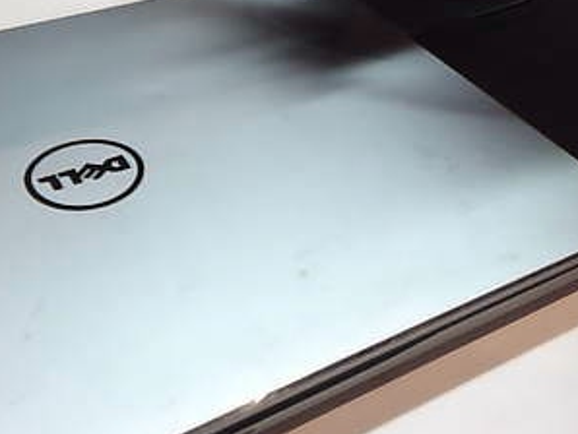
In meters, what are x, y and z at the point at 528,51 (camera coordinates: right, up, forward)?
(0.117, 0.081, 0.422)

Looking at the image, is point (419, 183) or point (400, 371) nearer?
point (400, 371)

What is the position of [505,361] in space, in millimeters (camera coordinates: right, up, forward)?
(67, -45, 277)

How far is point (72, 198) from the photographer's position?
303 millimetres

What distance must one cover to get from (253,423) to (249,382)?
1.1 cm

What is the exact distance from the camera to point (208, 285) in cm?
27.3

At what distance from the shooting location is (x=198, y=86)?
14.24 inches

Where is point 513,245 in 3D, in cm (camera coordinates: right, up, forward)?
(7.4, -0.9, 29.1)

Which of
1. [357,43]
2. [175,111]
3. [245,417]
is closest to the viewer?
[245,417]

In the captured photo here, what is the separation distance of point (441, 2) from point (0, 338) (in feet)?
0.987

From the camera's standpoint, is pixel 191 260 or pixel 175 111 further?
pixel 175 111

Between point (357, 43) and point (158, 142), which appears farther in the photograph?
point (357, 43)

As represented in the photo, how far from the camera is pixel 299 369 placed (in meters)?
0.249

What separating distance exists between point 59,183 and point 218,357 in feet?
0.323

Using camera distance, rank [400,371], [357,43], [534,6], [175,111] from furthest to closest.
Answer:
[534,6], [357,43], [175,111], [400,371]

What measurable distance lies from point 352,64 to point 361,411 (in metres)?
0.171

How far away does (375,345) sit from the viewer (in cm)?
25.7

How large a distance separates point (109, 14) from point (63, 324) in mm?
196

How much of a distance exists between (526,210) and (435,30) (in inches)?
6.36

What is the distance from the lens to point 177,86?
361mm

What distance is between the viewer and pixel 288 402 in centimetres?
24.7

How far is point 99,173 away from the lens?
31.4 centimetres

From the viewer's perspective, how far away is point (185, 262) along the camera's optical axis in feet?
0.921
